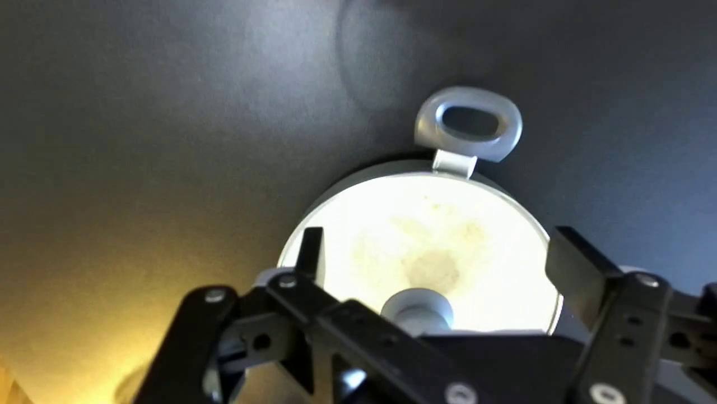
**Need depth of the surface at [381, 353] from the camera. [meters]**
Roughly 0.082 m from the viewpoint.

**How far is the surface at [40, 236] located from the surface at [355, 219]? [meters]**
I'd say 0.360 m.

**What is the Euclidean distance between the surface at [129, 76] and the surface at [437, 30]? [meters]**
It comes to 0.292 m.

